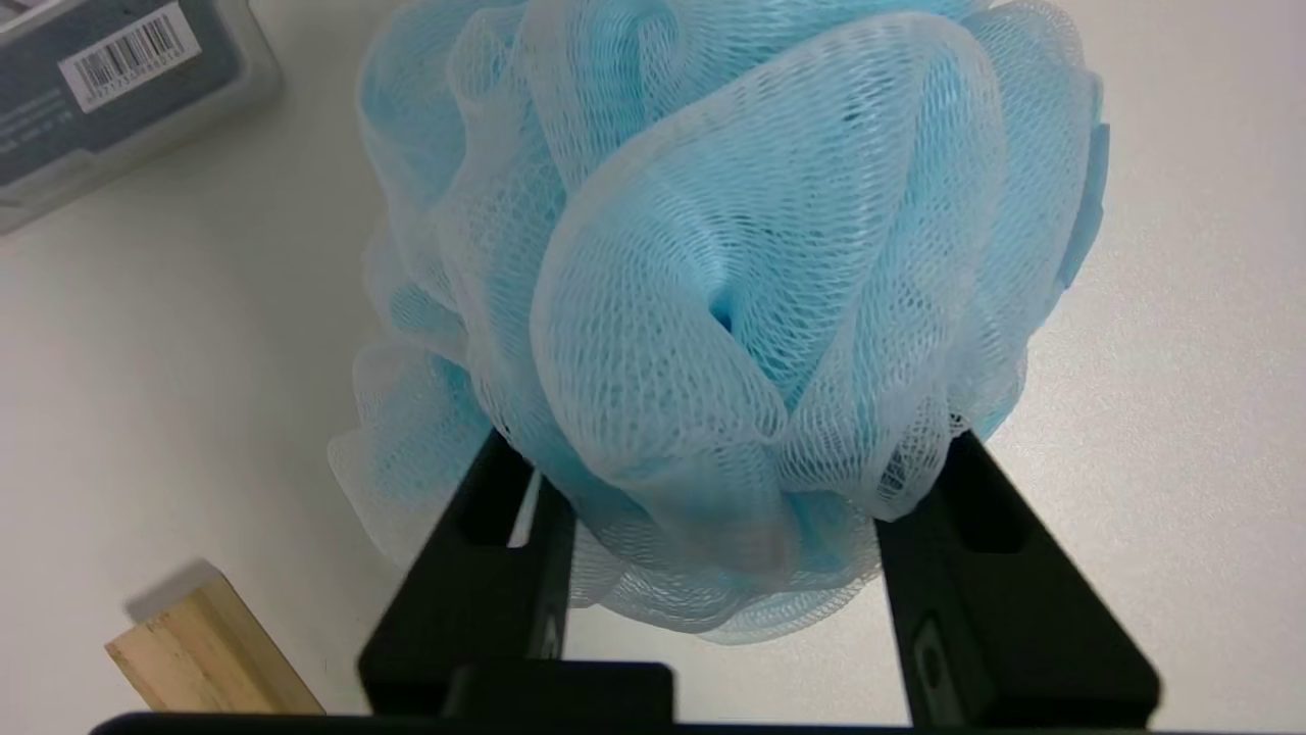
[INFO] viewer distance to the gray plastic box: 167 millimeters.
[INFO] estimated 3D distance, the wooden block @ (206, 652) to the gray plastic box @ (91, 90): 154 millimeters.
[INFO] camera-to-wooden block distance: 186 millimeters.
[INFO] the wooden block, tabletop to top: 15 millimeters.
